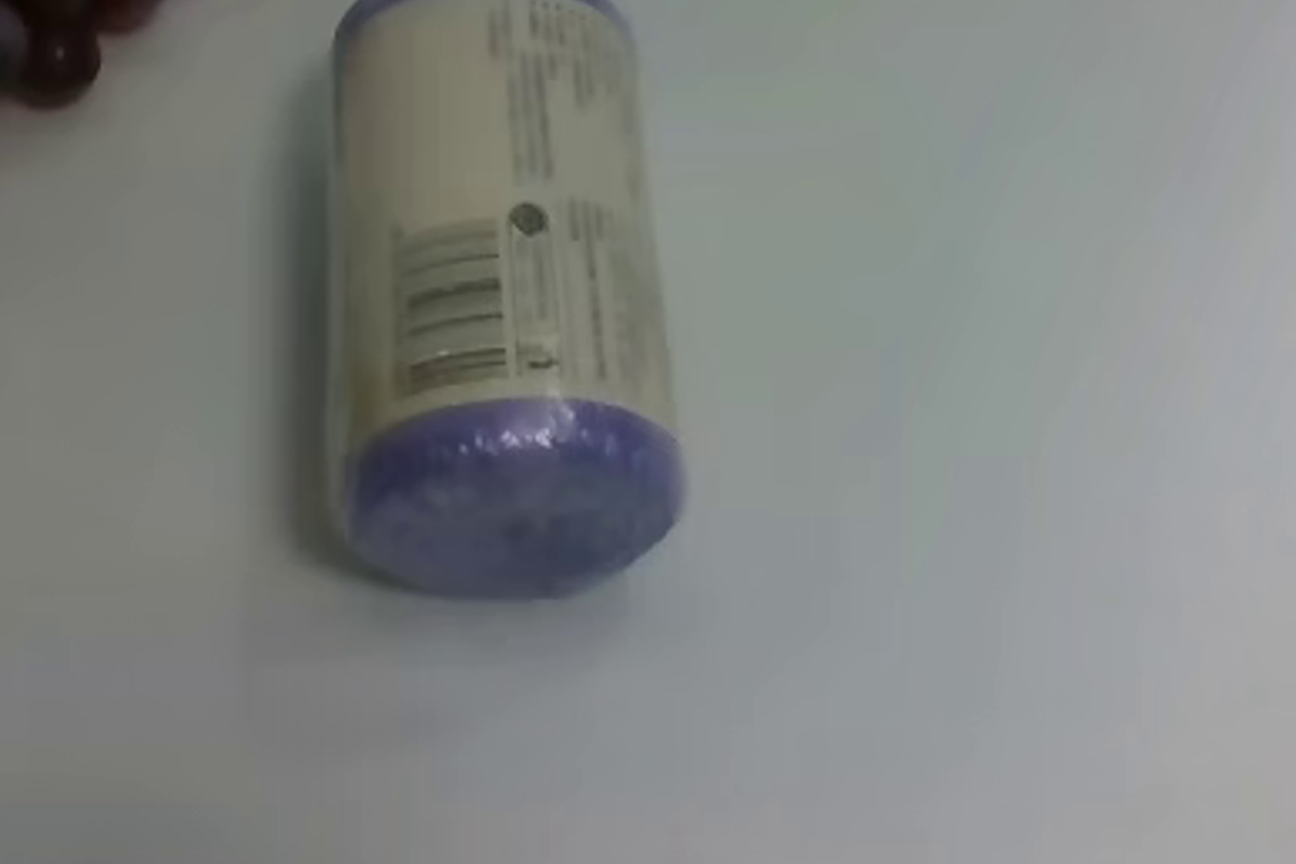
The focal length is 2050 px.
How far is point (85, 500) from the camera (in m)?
0.396
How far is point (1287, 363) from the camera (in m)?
0.421
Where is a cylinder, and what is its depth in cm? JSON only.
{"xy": [507, 380], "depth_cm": 34.7}
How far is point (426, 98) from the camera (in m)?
0.383
